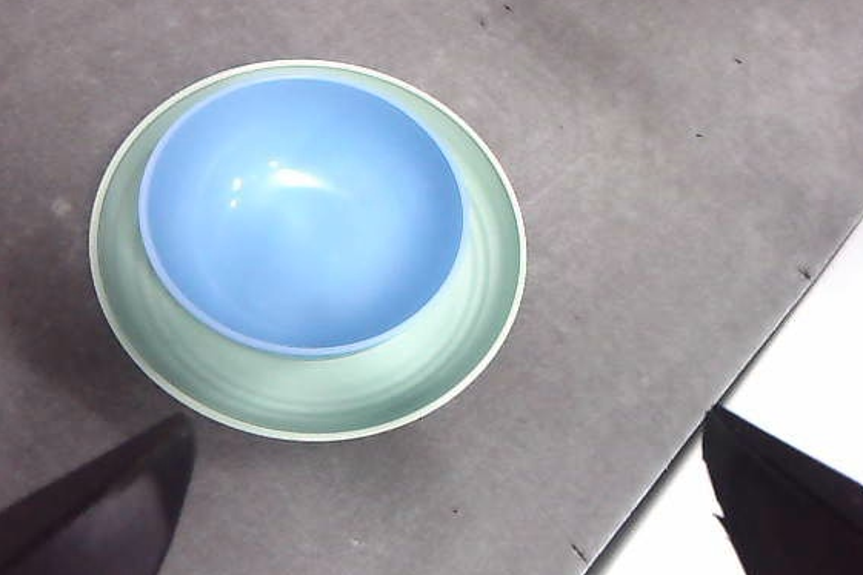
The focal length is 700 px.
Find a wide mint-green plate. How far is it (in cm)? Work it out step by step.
Position in the image: (380, 388)
Endpoints: (89, 235), (524, 266)
Apparent size = √((524 − 89)² + (266 − 235)²) = 436 px
True size ≈ 19.2 cm
Depth = focal length × true size / apparent size = 700 × 19.2 / 436 = 30.8 cm
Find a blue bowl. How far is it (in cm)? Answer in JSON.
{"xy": [302, 206], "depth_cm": 35.2}
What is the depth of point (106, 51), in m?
0.376
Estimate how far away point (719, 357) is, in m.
0.377
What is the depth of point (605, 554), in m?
0.319
